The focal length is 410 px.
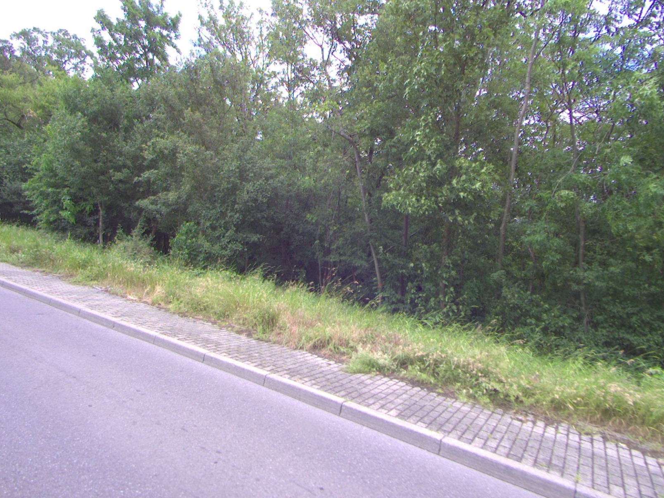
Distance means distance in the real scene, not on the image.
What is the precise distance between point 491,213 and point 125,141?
16.5 metres

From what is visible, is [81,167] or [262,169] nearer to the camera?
[262,169]

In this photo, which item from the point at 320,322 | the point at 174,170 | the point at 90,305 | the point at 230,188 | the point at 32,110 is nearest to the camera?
the point at 320,322

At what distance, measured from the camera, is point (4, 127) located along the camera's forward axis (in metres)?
25.8

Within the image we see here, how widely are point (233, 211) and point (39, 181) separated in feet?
41.7

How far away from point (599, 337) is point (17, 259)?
14588 millimetres

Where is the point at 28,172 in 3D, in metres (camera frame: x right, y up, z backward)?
(-14.22, 3.43, -19.54)

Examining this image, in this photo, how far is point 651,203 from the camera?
21.8 ft

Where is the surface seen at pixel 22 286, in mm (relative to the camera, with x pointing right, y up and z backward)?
(-5950, -703, -7964)

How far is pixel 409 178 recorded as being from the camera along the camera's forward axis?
9.76 metres

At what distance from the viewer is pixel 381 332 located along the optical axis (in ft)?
18.9

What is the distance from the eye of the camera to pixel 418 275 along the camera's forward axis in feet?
42.4

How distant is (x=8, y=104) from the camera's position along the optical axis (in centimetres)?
2420

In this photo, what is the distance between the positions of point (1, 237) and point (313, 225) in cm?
1064

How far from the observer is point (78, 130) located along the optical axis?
16.3 m

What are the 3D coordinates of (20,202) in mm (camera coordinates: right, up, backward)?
(-16931, 2432, -22695)

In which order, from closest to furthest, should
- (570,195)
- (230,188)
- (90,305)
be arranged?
(90,305) < (570,195) < (230,188)

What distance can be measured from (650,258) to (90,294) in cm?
1079

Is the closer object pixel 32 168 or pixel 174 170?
pixel 174 170

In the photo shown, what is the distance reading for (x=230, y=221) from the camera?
1493 cm

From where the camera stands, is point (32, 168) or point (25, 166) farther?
point (25, 166)

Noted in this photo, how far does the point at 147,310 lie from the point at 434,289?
7.42 m

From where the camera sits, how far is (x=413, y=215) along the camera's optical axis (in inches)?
398
